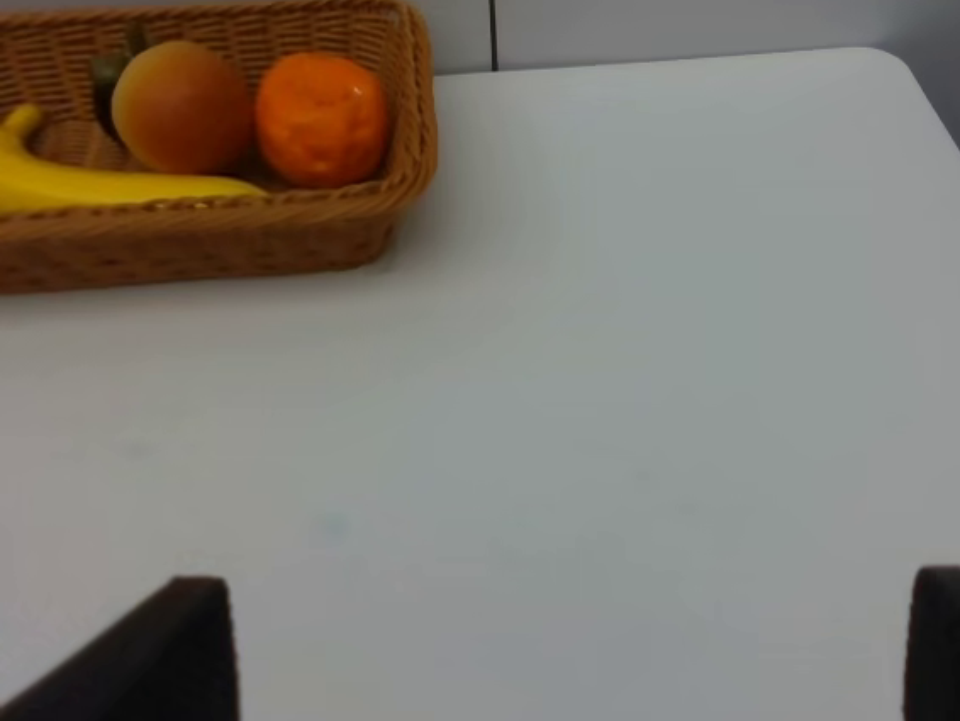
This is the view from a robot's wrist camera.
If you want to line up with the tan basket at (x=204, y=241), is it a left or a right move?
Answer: The lateral correction needed for the tan basket at (x=204, y=241) is to the left.
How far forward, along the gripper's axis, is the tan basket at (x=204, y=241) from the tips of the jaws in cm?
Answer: Measured along the approach axis, the fingertips are short of the tan basket at (x=204, y=241) by 36.0 cm.
